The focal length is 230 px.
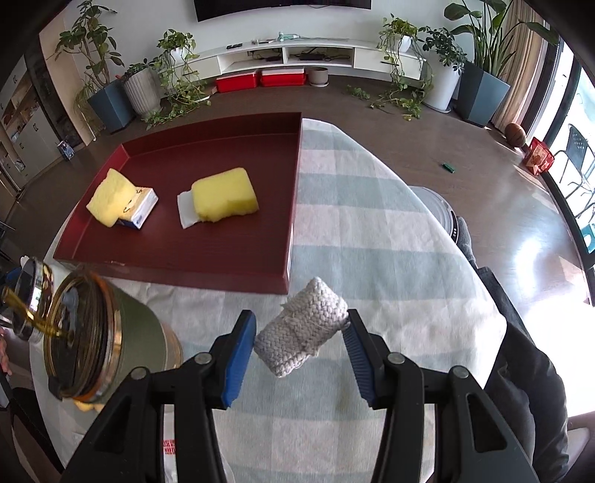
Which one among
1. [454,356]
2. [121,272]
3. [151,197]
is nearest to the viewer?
[454,356]

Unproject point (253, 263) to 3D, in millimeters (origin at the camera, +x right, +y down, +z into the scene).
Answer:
(-43, 5, 212)

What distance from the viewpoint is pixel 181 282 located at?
0.193 meters

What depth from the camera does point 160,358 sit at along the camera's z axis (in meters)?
0.127

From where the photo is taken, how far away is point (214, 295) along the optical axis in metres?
0.199

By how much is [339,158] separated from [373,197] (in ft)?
0.259

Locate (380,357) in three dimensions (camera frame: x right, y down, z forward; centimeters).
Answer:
(3.1, 3.7, 7.6)

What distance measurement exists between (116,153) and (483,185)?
59.43 inches

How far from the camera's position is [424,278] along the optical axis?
0.199 metres

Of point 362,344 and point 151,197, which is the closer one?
point 362,344

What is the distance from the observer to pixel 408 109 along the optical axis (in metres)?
1.213

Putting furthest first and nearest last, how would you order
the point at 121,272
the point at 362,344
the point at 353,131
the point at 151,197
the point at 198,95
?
the point at 198,95 > the point at 353,131 > the point at 151,197 > the point at 121,272 > the point at 362,344

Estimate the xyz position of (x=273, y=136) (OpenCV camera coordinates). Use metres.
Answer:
(-0.037, -0.185, 0.310)

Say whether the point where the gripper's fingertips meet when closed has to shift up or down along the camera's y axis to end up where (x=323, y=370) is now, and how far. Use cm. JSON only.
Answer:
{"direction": "down", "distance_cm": 5.3}

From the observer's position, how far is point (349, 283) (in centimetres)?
20.0

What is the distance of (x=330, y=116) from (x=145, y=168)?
3.919 ft

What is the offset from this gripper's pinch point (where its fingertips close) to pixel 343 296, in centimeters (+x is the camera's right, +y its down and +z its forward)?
(3.9, -0.3, 6.6)

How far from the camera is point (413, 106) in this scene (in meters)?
1.200

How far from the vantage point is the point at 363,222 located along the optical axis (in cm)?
23.1

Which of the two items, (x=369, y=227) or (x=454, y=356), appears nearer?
(x=454, y=356)

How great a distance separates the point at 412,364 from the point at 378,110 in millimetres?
1601

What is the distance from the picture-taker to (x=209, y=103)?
1359mm

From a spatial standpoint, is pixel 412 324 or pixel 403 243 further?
pixel 403 243

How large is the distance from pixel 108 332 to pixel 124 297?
0.112 feet

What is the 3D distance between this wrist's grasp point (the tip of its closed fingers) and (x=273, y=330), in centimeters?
2.6

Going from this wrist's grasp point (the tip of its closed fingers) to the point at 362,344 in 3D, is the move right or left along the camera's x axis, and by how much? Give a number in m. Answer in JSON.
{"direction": "right", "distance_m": 0.025}

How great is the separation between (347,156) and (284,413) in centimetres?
30.4
